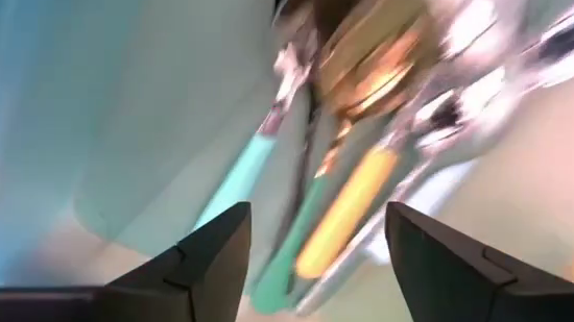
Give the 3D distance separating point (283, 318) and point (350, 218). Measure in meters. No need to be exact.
about 0.10 m
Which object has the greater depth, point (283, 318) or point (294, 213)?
point (283, 318)
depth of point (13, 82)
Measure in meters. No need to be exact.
about 0.15 m
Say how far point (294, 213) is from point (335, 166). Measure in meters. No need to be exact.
about 0.04 m
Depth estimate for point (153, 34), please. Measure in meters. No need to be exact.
about 0.14 m
